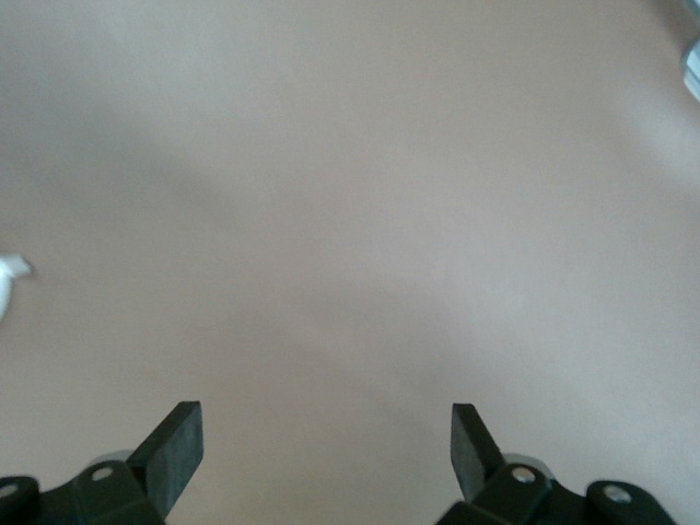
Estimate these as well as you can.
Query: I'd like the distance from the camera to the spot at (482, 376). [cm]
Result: Maybe 45.0 centimetres.
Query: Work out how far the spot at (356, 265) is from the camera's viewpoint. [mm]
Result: Looks like 409 millimetres.
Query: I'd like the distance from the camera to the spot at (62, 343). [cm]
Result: Approximately 39.1 centimetres.
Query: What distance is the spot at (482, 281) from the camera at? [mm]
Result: The depth is 428 millimetres.
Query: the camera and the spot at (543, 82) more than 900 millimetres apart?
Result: nope
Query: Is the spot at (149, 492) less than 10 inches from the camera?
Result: yep
